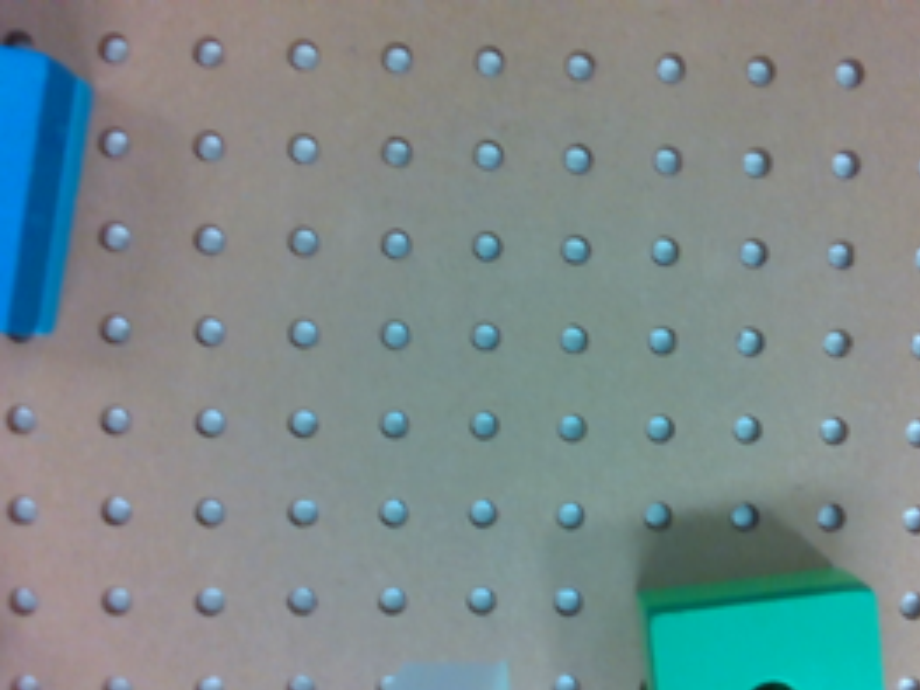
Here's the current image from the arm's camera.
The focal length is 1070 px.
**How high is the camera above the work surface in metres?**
Approximately 0.305 metres

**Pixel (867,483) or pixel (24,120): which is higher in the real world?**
Pixel (24,120)

